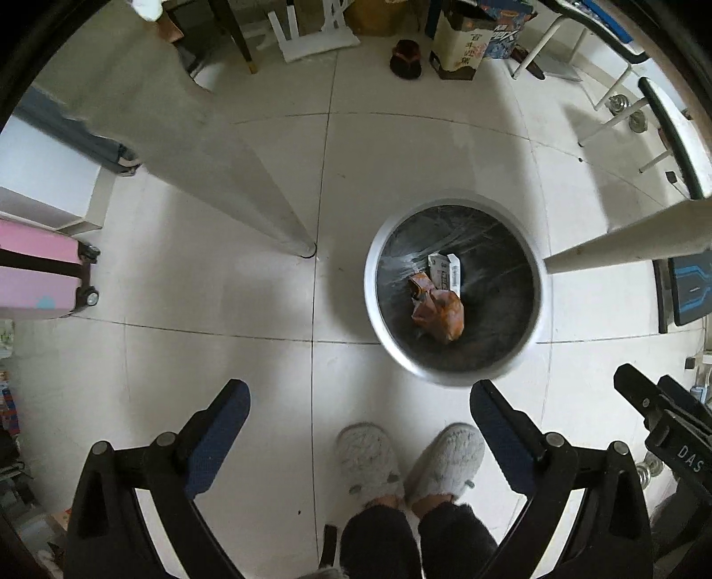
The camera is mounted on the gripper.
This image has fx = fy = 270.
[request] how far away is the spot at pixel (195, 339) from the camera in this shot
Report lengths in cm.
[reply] 55.7 cm
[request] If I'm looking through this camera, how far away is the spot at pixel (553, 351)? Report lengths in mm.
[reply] 533 mm
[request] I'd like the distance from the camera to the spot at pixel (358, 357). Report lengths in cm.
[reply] 55.7 cm
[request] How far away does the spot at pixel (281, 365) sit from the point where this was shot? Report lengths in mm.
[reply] 556 mm
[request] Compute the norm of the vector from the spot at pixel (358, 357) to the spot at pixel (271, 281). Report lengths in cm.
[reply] 24.6 cm
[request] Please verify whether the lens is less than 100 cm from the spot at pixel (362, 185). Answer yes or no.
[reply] yes
